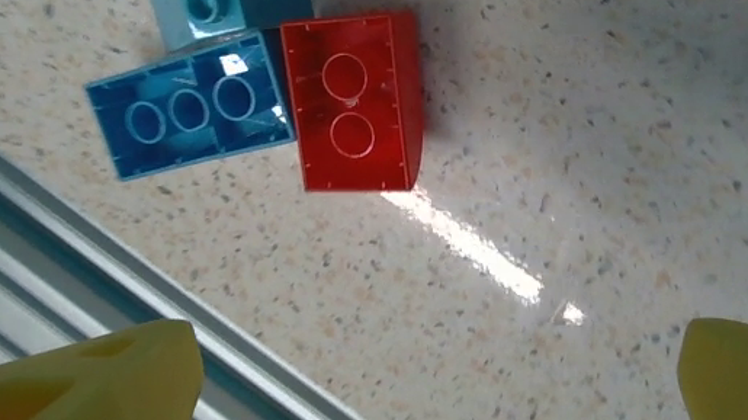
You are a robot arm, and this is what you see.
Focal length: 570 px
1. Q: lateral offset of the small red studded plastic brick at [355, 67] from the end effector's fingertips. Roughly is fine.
It comes to 2 cm to the left.
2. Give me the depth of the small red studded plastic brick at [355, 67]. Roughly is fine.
The camera is 15 cm from the small red studded plastic brick at [355, 67].
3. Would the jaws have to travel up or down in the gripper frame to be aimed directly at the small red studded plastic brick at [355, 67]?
In the gripper's frame, pointing straight at the small red studded plastic brick at [355, 67] requires the gripper to move up.
